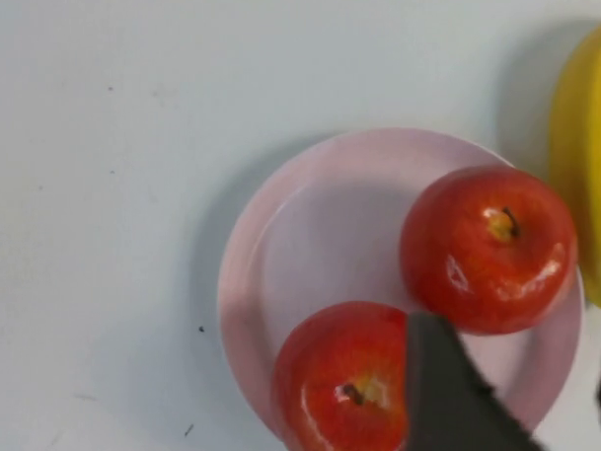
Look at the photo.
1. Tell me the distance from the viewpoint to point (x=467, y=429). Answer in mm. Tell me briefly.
Approximately 69 mm.
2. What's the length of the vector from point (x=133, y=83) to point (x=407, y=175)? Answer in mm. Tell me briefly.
Approximately 172 mm.
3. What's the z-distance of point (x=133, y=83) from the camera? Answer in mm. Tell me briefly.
Depth: 361 mm.
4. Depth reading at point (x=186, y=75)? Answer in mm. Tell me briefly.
Roughly 361 mm.
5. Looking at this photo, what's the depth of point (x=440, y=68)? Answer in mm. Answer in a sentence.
It's 358 mm away.
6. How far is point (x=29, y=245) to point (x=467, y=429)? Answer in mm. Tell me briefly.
Estimated: 314 mm.
